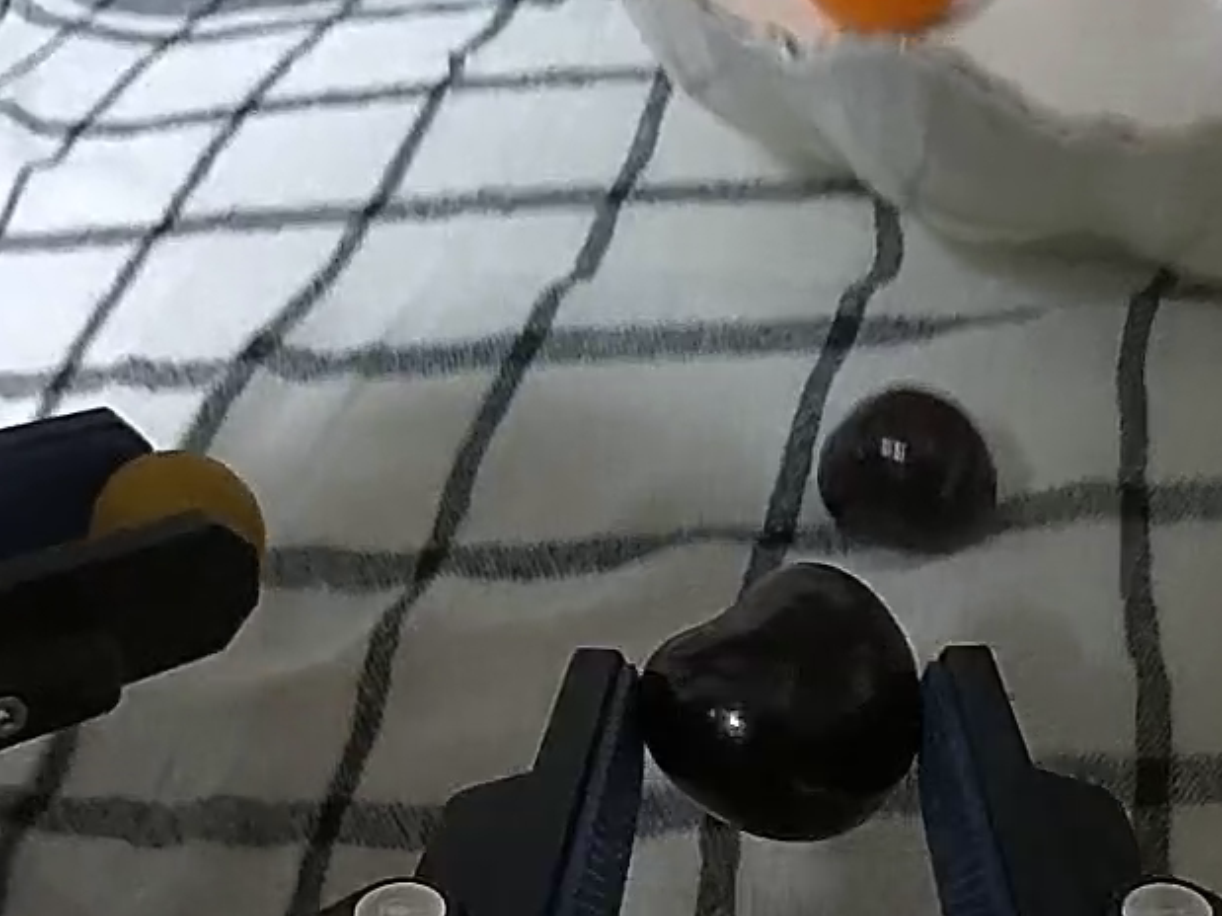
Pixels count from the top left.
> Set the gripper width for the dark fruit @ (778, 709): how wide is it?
0.028 metres.
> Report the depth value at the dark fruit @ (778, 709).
0.114 metres.
